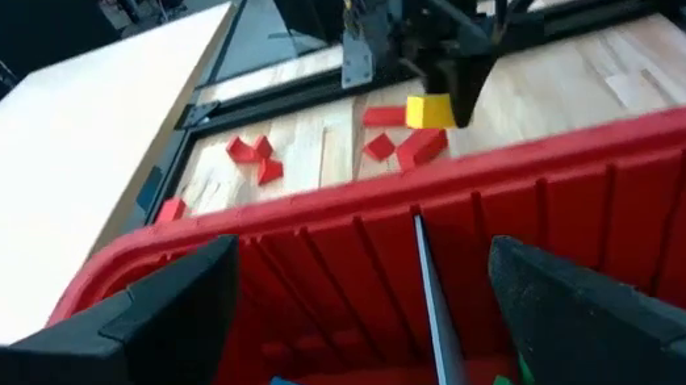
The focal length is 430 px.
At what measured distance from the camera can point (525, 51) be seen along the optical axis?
0.61 m

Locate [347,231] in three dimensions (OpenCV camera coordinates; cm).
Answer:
(0.2, 2.3, 24.7)

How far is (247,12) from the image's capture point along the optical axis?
365.0 cm

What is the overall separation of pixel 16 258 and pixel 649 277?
29.42 inches

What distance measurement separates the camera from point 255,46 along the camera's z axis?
10.158 ft

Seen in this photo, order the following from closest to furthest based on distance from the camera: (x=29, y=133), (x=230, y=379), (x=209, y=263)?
(x=209, y=263), (x=230, y=379), (x=29, y=133)

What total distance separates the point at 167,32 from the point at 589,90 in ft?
3.33

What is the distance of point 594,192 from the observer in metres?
0.22

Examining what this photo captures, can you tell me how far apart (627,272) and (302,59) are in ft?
2.23

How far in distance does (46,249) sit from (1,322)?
0.11 m

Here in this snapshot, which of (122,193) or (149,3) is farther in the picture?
(149,3)

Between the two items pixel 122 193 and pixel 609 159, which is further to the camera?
pixel 122 193

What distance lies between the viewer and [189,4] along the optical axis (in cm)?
414.1

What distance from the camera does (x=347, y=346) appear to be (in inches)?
13.61

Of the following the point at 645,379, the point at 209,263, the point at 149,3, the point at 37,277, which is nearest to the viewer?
the point at 645,379

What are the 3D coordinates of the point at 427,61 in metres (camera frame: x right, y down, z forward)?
(0.083, -0.130, 0.418)

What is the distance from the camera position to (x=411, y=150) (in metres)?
0.52

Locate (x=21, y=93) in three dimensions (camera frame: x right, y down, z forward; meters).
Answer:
(-0.915, -0.280, 1.156)

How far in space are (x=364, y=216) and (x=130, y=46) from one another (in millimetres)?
1135

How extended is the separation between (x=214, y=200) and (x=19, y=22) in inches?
116.90

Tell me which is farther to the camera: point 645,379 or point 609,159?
point 609,159

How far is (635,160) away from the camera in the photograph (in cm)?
20.9

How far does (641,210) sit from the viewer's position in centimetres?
23.1
